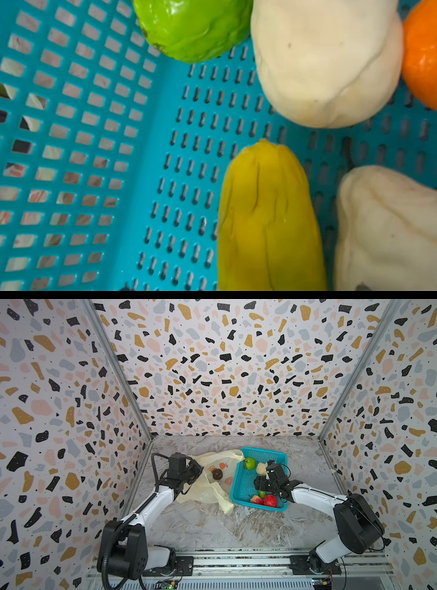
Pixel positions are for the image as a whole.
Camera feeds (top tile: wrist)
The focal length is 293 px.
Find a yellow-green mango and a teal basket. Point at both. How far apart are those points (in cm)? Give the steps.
Yellow-green mango: at (269, 265), depth ≈ 10.9 cm
Teal basket: at (48, 167), depth ≈ 15.0 cm
Gap in the image plane ≈ 11.4 cm
Depth gap = 15.0 − 10.9 = 4.1 cm
Distance = √(gap in the image plane² + depth gap²) = √(11.4² + 4.1²) = 12.1 cm
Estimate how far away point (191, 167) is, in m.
0.189
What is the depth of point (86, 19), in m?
0.154
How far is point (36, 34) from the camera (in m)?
0.137
